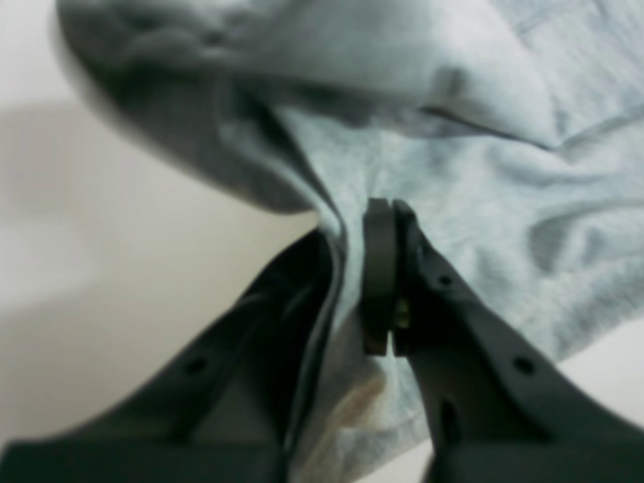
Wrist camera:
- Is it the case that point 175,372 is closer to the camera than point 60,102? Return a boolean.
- True
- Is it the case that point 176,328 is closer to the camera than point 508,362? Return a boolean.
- False
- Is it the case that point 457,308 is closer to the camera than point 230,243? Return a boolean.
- True
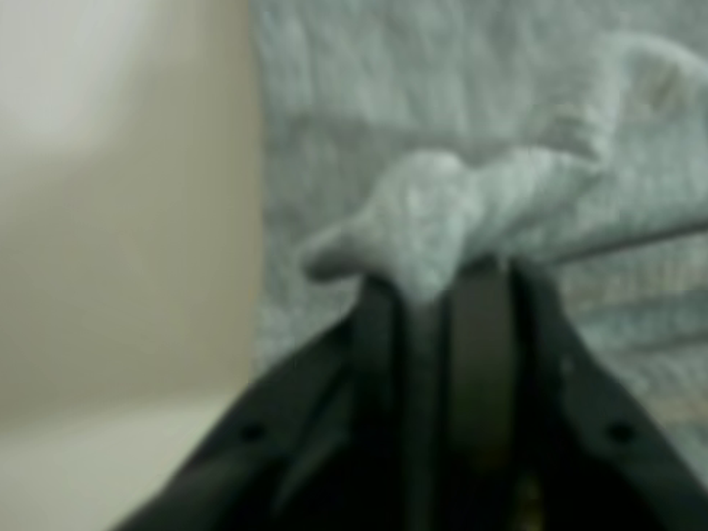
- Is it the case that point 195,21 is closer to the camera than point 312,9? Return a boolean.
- False
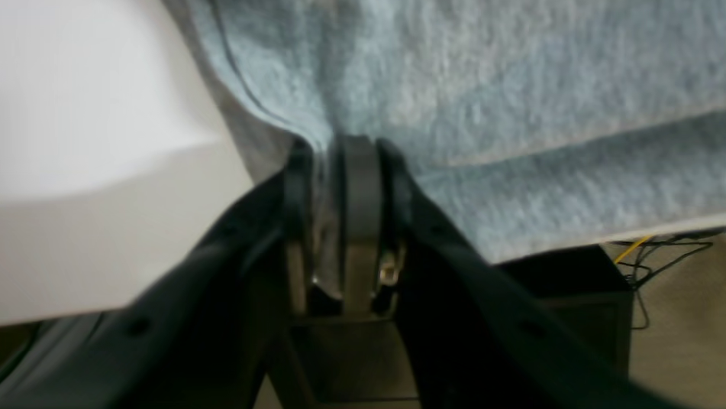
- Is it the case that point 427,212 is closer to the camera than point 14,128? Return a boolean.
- True
